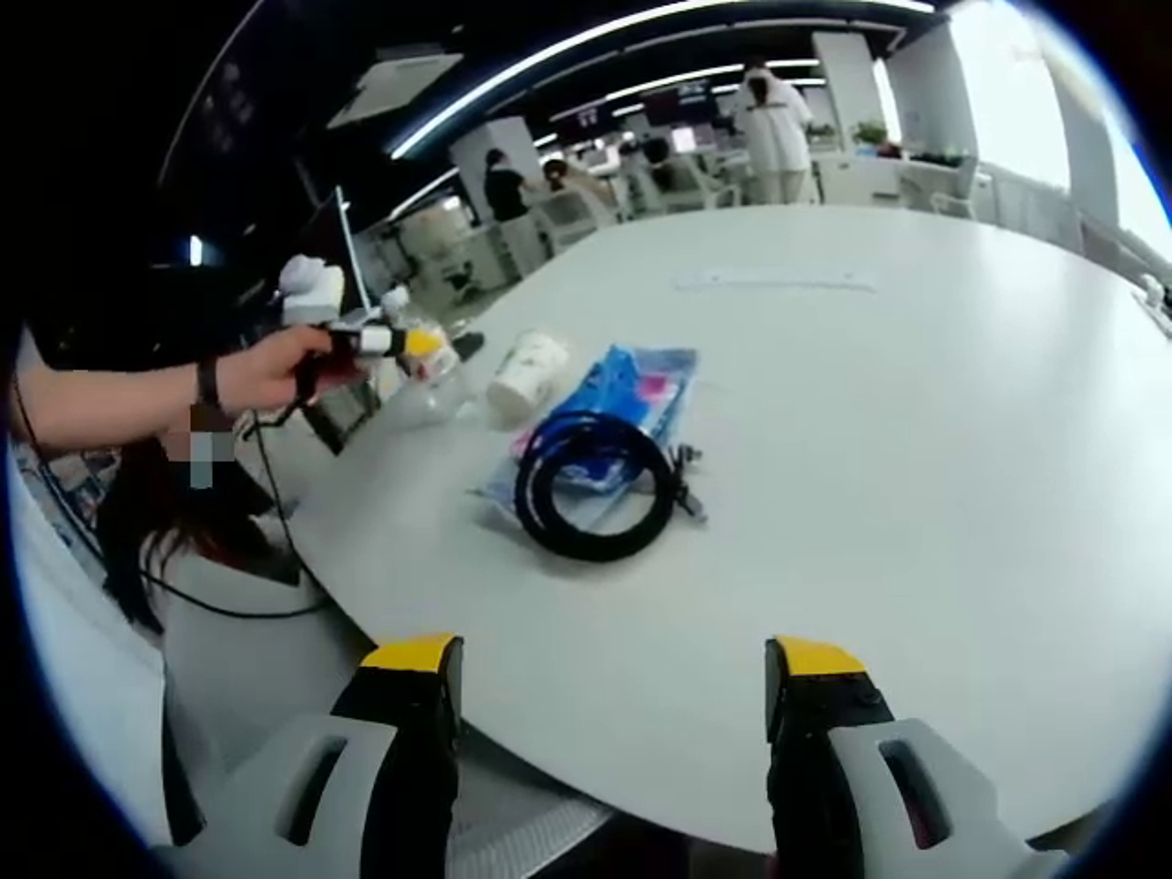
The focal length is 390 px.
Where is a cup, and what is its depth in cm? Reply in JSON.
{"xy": [522, 376], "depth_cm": 37.6}
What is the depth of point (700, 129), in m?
2.352
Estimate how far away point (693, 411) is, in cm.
32.7
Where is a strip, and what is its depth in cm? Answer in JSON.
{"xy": [770, 281], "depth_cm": 46.9}
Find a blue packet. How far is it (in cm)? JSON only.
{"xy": [632, 403], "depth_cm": 32.3}
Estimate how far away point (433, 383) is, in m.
0.425
